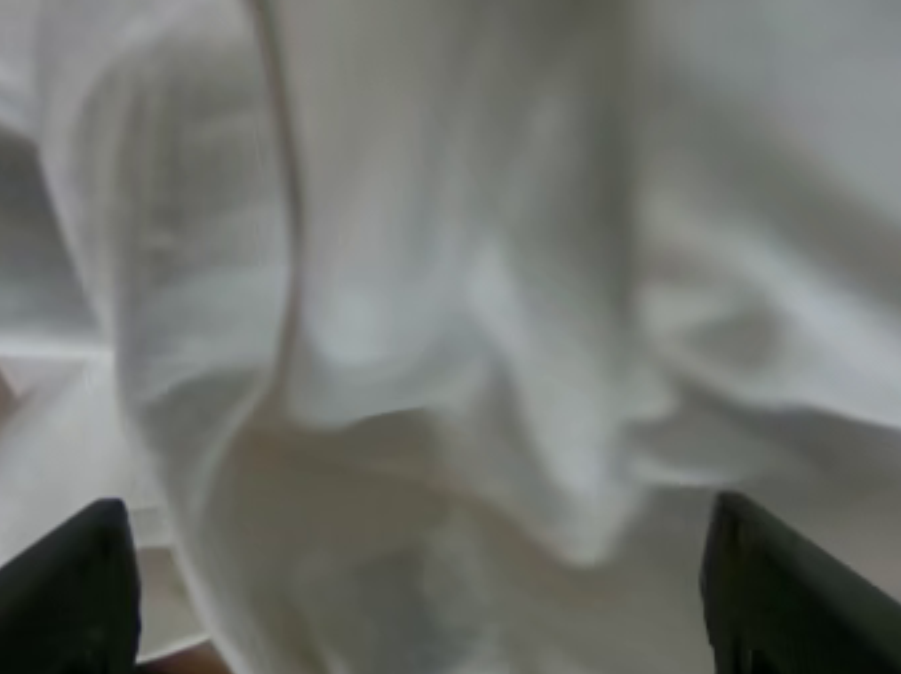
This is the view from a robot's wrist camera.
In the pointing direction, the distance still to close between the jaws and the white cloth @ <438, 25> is 3.2 centimetres.
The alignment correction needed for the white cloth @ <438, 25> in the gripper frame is 0.2 centimetres right and 5.0 centimetres up.
